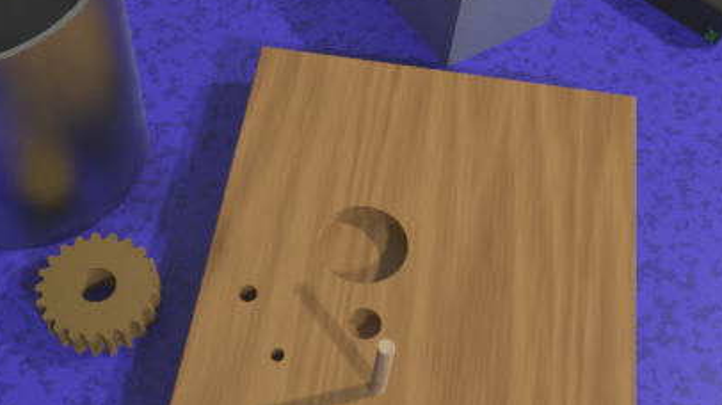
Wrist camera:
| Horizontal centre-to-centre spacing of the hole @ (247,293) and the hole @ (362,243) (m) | 0.04 |
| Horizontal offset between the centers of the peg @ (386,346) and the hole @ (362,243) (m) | 0.05 |
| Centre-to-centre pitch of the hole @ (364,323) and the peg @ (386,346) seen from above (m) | 0.02 |
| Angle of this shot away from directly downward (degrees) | 34 |
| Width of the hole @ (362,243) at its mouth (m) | 0.03 |
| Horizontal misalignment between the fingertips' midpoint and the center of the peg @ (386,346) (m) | 0.09 |
